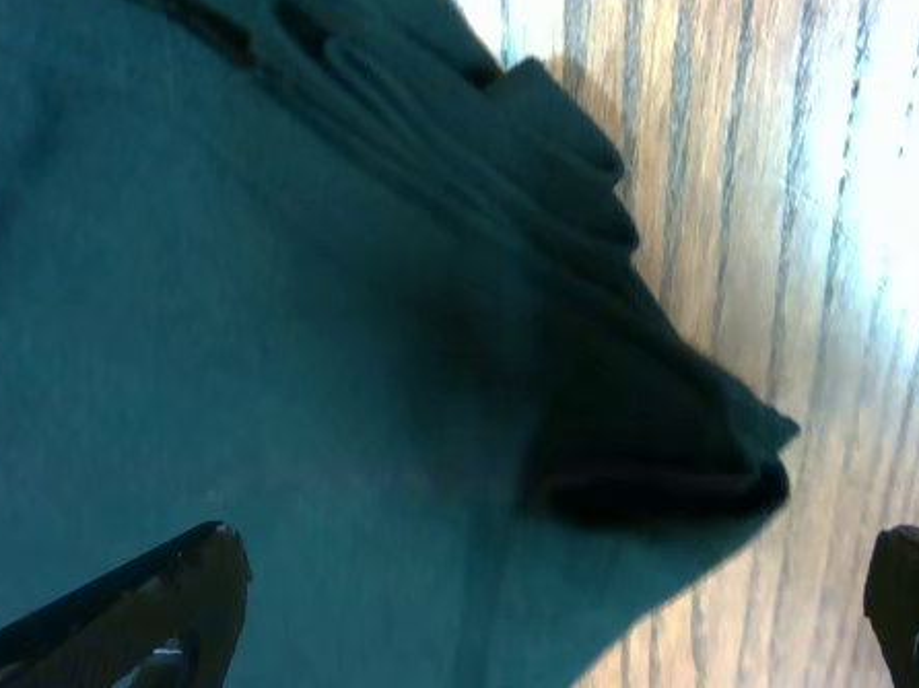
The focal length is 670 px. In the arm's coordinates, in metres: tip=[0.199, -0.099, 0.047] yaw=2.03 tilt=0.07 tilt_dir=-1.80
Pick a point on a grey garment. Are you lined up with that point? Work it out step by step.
Grey garment: pixel (285, 320)
Going straight down, the gripper lands at: (569, 396)
Gap right in the image ≈ -0.058 m
Gap up in the image ≈ 0.015 m
Image right, in the arm's axes = (cos(yaw), sin(yaw)) = (cos(2.03), sin(2.03)) = (-0.443, 0.896)
Image up, in the arm's axes = (-sin(yaw), cos(yaw)) = (-0.896, -0.443)
Move = gap right × image right + gap up × image up = -0.058 × (-0.443, 0.896) + 0.015 × (-0.896, -0.443) = (0.012, -0.059) m
Goal = tip + move = (0.199, -0.099) + (0.012, -0.059) = (0.211, -0.158) m
Length of the move = √(0.012² + (-0.059)²) = 0.060 m
Lined up (within 0.02 m)? 0.060 ≥ 0.02, so no
